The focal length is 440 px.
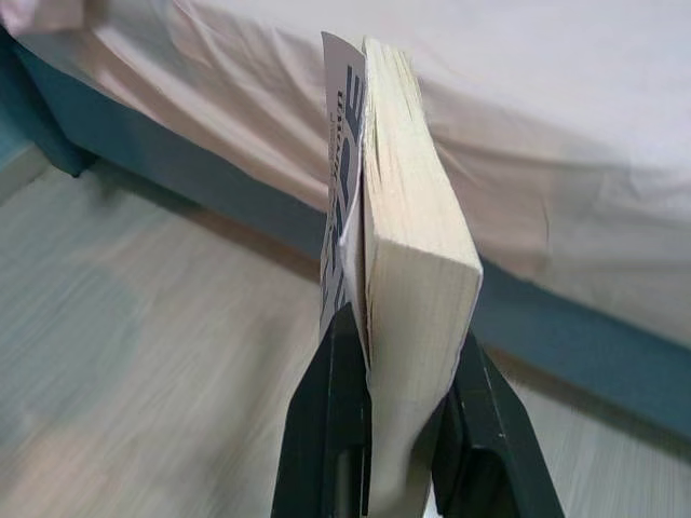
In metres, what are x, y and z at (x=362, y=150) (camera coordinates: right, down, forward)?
(0.003, -0.023, 0.095)

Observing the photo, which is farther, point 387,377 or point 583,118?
point 583,118

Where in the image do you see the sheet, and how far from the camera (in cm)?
(604,140), 35.9 cm

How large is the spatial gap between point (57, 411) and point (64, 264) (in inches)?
10.96

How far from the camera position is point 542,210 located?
40.3 cm

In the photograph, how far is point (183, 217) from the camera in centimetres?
88.0

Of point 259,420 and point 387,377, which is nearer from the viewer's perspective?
point 387,377

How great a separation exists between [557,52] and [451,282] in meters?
0.473

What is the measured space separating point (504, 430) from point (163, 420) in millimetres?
707

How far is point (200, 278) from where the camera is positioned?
0.806m

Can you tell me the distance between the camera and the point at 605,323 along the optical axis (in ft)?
1.578

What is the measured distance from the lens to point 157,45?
487mm

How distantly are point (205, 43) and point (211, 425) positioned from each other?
52.6cm

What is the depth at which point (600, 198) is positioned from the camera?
0.371 meters

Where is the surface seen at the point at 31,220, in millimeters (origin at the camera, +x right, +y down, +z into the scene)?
(-624, -68, 856)

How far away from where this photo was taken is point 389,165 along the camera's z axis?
0.296ft

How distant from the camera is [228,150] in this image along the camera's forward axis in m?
0.536

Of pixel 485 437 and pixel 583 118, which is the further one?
pixel 583 118
